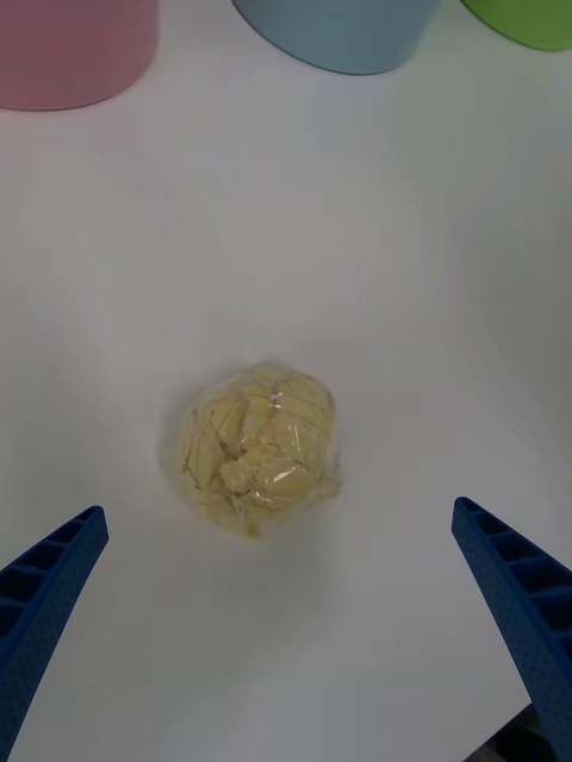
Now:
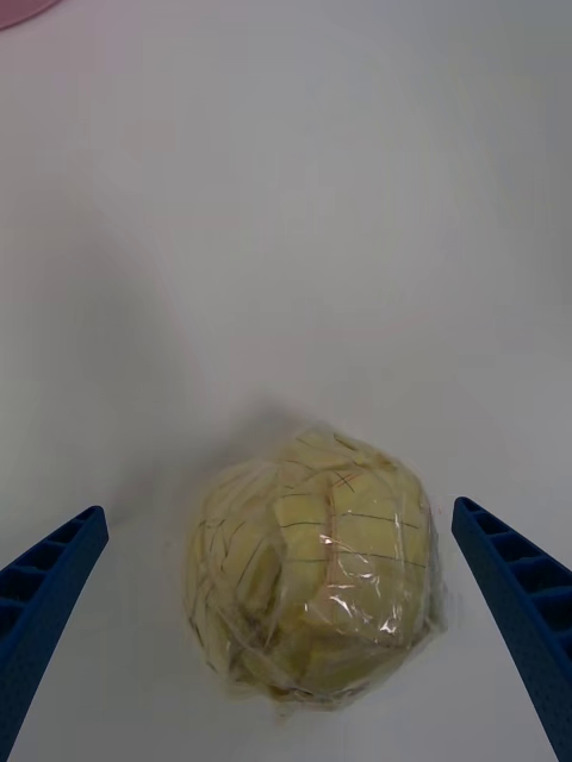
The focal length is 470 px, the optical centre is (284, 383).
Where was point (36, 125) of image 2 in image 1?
[94, 170]
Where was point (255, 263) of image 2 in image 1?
[236, 274]
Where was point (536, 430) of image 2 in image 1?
[419, 401]
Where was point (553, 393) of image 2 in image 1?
[432, 379]
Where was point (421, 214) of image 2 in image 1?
[350, 256]
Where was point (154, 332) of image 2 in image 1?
[164, 310]
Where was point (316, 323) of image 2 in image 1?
[275, 316]
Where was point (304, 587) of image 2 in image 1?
[258, 426]
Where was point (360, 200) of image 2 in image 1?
[310, 242]
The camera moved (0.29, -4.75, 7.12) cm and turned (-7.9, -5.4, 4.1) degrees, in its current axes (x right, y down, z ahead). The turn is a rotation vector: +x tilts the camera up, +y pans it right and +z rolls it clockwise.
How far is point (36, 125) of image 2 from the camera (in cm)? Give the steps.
Same point in image 1: (94, 170)
Lens distortion: small
With the camera's turn undone = (94, 170) rotated by (7.9, 5.4, -4.1) degrees = (115, 109)
Parallax in x = 115 - 36 = 79 px
Pixels from centre = 115 - 284 = -169 px
Depth = (focal length * move right - pixels from centre * move ahead) / parallax = (470 * 0.29 - (-169) * 7.12) / 79 = (136.3 - (-1203.28)) / 79 = 1339.58 / 79 = 17.0 cm
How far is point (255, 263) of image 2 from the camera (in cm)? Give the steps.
Same point in image 1: (236, 274)
Lens distortion: small
With the camera's turn undone = (236, 274) rotated by (7.9, 5.4, -4.1) degrees = (269, 206)
Parallax in y = 206 - 263 = -57 px
Pixels from centre = 206 - 383 = -177 px
Depth = (focal length * move down - pixels from centre * move ahead) / parallax = (470 * (-4.75) - (-177) * 7.12) / (-57) = (-2232.5 - (-1260.24)) / (-57) = -972.26 / (-57) = 17.1 cm
